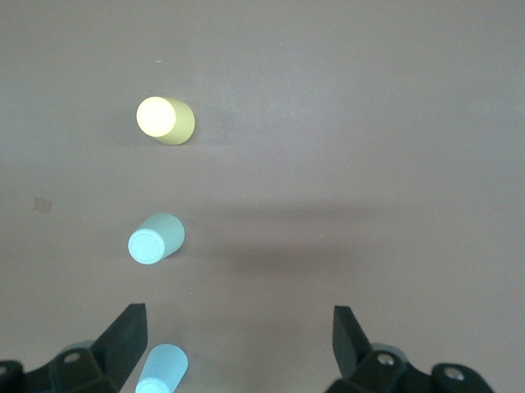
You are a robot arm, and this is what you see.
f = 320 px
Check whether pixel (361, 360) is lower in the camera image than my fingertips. yes
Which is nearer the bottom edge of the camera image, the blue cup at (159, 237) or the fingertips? the fingertips
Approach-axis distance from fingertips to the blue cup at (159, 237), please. 31.2 cm
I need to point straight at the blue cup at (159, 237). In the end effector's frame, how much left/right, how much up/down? left 14.4 cm, down 3.6 cm
